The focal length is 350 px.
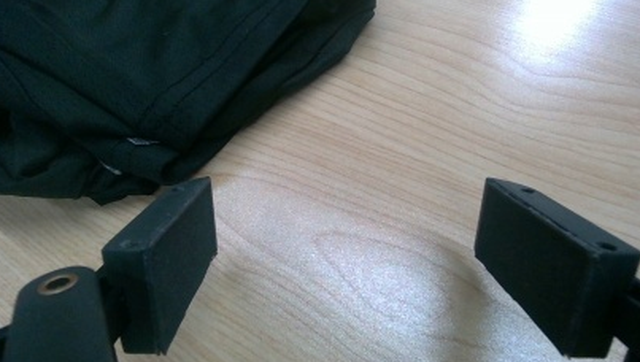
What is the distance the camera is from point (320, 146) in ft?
0.445

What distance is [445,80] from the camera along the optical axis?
15.6 cm

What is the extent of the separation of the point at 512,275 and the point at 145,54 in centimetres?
13.5

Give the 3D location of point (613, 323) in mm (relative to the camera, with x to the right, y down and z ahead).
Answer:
(52, 25, 61)

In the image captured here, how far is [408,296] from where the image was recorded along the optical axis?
0.104 meters

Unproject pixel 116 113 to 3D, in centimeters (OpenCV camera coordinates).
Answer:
(-6.7, -2.2, 11.3)

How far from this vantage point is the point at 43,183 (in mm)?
106

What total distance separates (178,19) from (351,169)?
9.2cm

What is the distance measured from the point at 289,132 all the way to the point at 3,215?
0.349 ft

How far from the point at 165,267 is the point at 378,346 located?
6.2 centimetres

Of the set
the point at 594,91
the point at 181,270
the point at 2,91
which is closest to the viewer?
the point at 181,270

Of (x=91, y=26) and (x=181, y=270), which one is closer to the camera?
(x=181, y=270)

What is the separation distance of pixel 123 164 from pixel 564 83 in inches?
7.21

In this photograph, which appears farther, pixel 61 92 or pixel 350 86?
pixel 350 86

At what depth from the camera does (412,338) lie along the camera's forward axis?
9.7cm

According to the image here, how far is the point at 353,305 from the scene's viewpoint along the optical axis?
0.102 m

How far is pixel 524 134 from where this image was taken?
138 mm

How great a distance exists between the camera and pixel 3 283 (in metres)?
0.107

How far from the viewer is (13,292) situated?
0.105m

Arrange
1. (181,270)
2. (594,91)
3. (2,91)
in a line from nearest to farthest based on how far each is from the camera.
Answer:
(181,270)
(2,91)
(594,91)

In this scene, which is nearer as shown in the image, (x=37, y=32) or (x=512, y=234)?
(x=512, y=234)

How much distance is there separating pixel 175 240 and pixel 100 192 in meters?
0.066

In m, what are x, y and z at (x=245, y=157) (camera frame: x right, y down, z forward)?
(-0.029, -0.009, 0.133)
